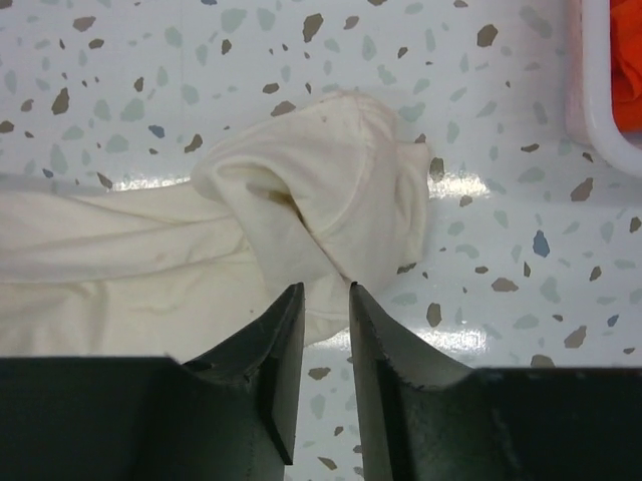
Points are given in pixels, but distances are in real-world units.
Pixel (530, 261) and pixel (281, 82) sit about 25 cm from each other.
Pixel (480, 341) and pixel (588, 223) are 13 cm apart.
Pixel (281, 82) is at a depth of 33 cm.
